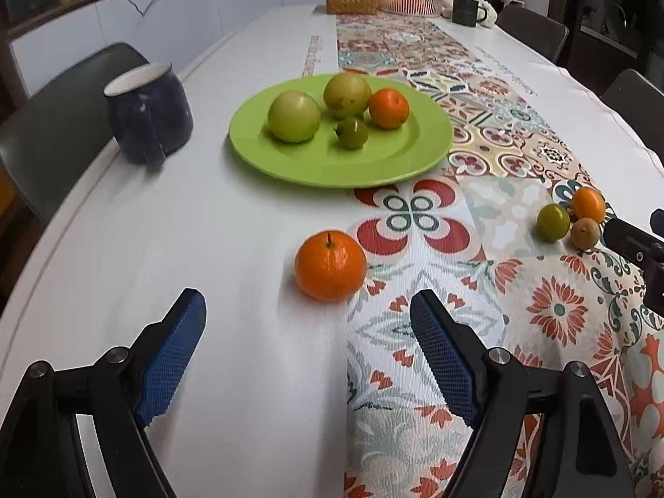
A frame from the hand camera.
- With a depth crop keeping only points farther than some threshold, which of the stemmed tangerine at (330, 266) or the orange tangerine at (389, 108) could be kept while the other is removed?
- The orange tangerine.
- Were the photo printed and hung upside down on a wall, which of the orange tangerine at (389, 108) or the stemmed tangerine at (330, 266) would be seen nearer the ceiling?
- The stemmed tangerine.
